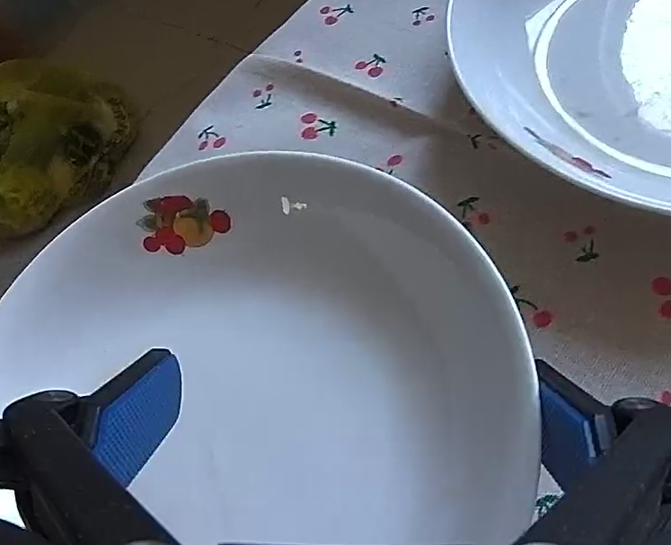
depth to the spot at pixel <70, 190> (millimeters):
1046
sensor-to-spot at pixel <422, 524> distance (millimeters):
132
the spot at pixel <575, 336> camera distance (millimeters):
187
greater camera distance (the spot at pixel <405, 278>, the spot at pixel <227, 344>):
spot at pixel <227, 344>
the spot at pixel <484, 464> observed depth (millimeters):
125
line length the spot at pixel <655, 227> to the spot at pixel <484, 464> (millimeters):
112
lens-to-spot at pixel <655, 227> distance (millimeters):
194
